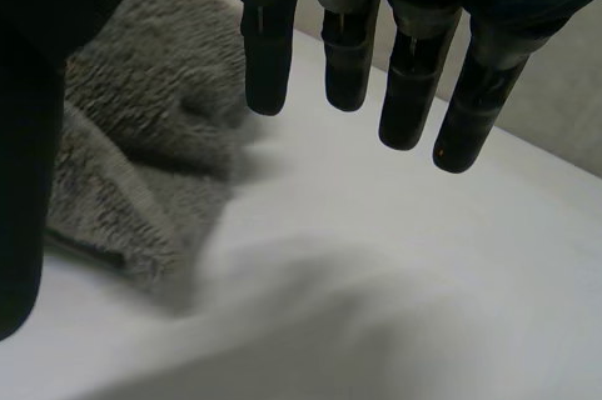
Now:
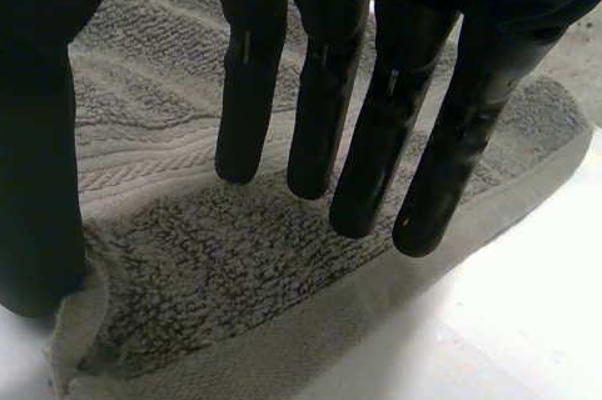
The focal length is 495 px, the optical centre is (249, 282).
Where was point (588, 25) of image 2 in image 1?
out of view
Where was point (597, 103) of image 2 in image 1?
out of view
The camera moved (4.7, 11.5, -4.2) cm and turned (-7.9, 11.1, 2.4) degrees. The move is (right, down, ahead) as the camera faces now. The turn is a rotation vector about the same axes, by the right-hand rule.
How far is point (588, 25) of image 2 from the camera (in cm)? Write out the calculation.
Match in image 1: out of view, so can't triangulate
Depth ≈ 52.6 cm
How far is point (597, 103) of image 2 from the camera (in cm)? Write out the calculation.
Match in image 1: out of view, so can't triangulate
Depth ≈ 54.3 cm
